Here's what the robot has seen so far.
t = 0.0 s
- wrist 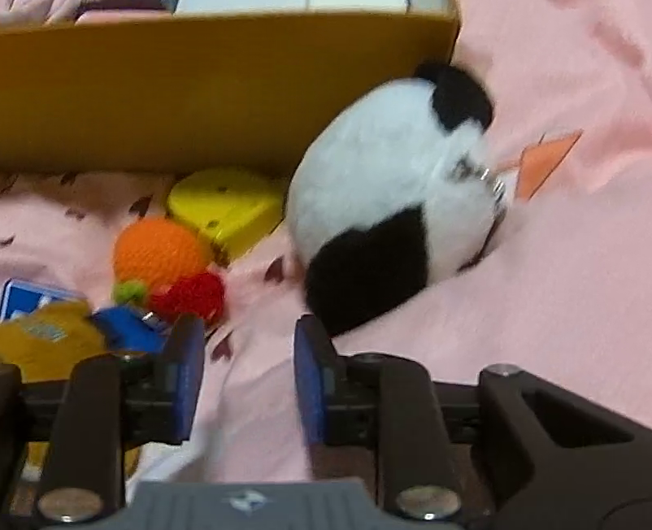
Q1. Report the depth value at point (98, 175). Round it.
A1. Depth: 30 centimeters.

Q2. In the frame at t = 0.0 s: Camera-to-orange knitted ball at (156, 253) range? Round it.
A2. Roughly 24 centimeters from the viewpoint.

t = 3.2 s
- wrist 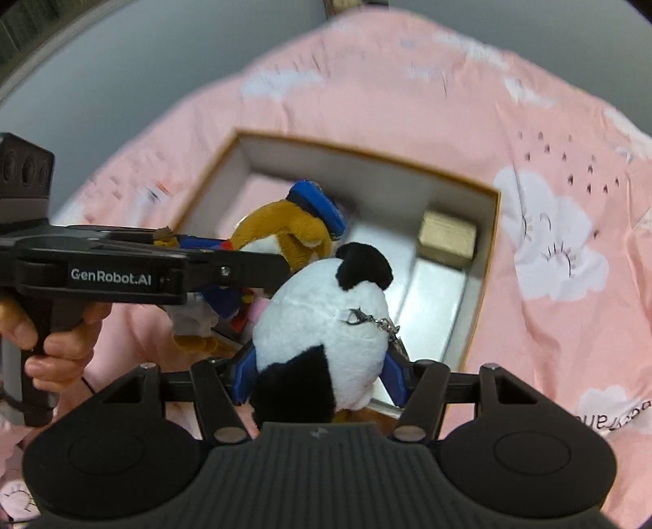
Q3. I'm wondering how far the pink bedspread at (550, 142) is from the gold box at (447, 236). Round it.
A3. Approximately 27 centimeters.

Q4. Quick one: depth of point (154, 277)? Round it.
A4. It's about 12 centimeters away.

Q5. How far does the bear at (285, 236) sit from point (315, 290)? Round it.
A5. About 7 centimeters apart.

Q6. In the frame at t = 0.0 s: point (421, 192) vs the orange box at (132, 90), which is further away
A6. I think the orange box at (132, 90).

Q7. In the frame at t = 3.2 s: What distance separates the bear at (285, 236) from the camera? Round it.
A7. That's 18 centimeters.

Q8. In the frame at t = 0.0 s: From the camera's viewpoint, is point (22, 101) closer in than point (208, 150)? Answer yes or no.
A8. Yes

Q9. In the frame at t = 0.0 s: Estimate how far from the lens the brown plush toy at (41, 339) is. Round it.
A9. 19 centimeters, roughly.

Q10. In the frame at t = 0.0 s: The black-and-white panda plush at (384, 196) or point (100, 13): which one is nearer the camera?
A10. The black-and-white panda plush at (384, 196).

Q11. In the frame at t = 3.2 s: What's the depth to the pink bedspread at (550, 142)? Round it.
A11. It's 33 centimeters away.

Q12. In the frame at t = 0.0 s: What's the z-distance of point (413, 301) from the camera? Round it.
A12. 18 centimeters.

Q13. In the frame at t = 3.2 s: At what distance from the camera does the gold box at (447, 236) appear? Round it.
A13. Depth: 28 centimeters.

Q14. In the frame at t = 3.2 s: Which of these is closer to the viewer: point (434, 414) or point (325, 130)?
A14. It's point (434, 414).

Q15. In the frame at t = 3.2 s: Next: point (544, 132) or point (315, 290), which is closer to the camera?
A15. Point (315, 290) is the nearer one.

